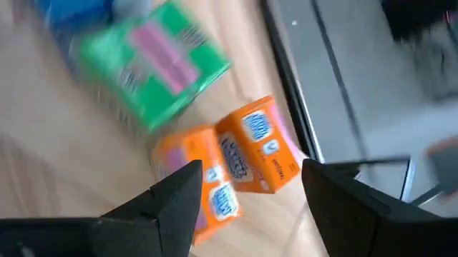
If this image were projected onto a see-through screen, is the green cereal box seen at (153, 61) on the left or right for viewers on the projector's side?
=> Left.
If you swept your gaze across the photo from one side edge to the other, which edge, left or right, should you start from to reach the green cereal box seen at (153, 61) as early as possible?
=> Left.
